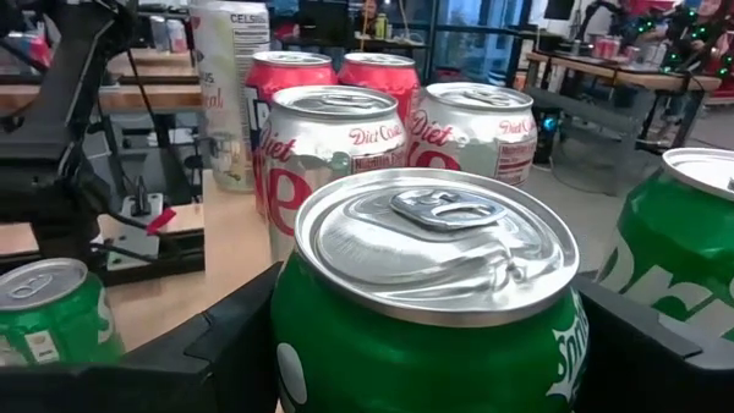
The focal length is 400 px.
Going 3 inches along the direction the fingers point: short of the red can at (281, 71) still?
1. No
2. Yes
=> 2
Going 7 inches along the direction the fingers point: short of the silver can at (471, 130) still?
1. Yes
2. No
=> 2
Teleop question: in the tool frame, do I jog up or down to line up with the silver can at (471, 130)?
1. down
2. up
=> 2
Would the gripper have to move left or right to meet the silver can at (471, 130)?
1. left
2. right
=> 2
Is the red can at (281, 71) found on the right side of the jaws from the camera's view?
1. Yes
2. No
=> 2
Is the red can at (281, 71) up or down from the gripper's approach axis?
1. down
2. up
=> 2
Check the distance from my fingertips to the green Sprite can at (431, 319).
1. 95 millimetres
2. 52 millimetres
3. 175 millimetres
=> 2
